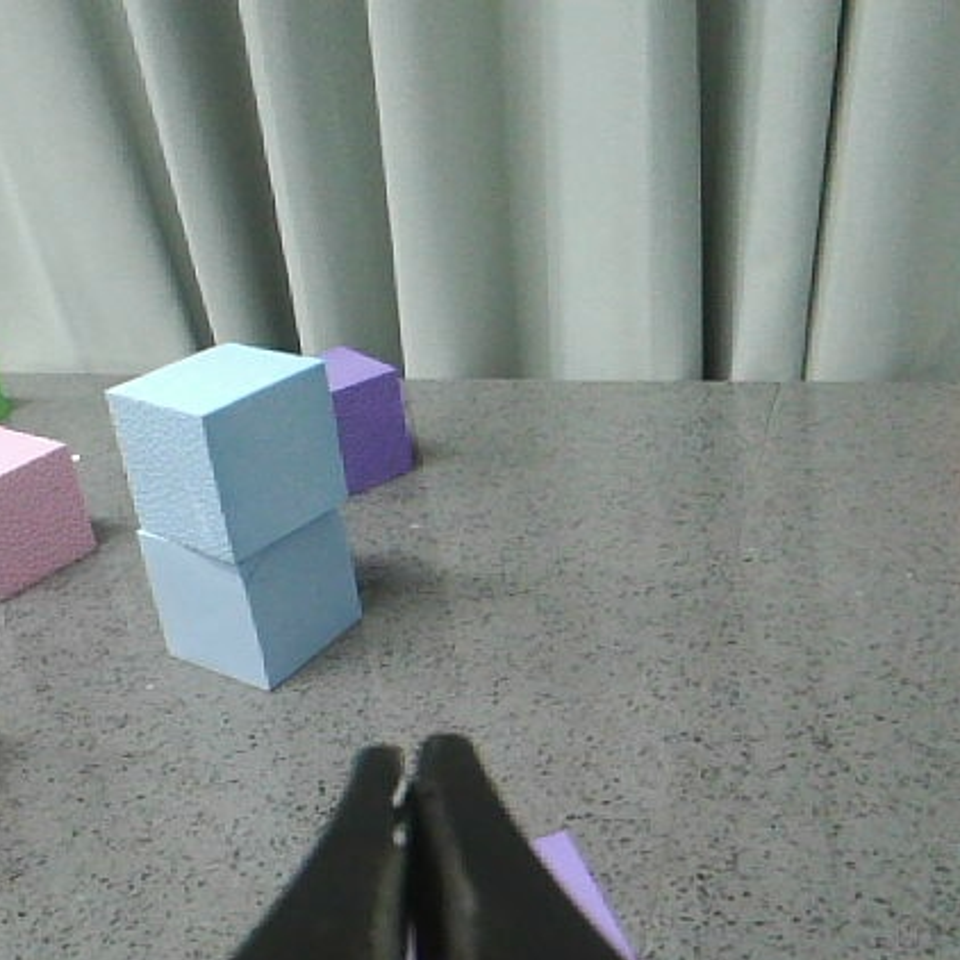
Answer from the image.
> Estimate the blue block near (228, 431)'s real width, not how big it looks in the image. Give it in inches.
3.2 inches
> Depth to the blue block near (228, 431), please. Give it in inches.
15.6 inches
